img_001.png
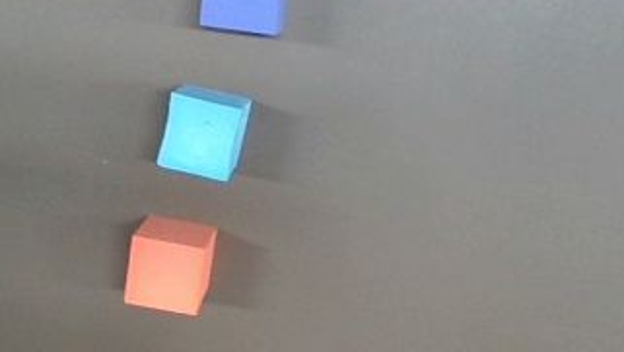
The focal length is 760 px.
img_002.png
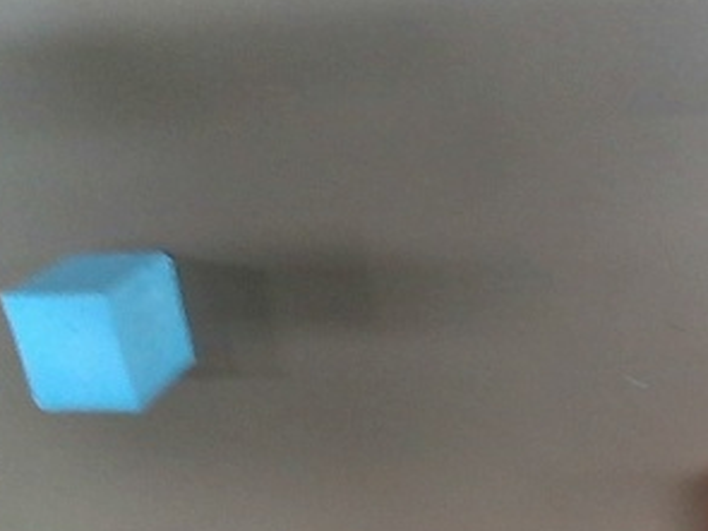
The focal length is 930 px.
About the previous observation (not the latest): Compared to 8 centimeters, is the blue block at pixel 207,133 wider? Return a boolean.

false

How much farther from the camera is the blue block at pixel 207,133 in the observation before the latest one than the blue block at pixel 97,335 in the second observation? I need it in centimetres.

16.6 centimeters

